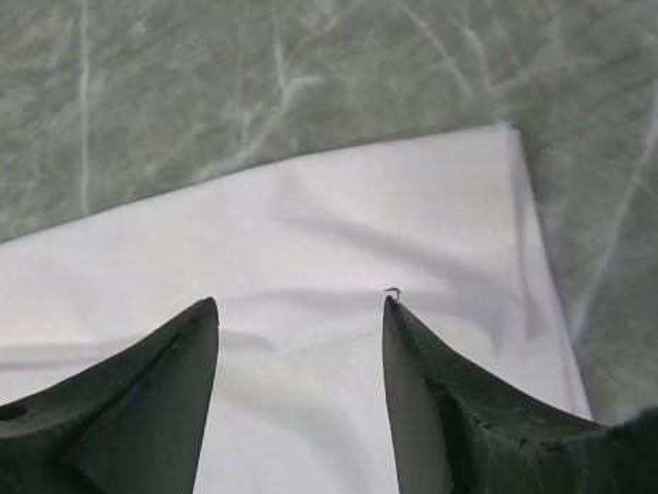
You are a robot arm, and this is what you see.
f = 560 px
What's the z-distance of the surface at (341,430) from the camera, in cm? Approx. 26.9cm
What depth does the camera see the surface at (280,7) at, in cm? Approx. 28.6cm
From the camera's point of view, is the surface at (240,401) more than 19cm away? Yes
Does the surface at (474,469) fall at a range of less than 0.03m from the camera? No
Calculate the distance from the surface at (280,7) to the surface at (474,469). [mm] Approx. 271mm
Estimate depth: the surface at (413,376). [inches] Approx. 3.8in
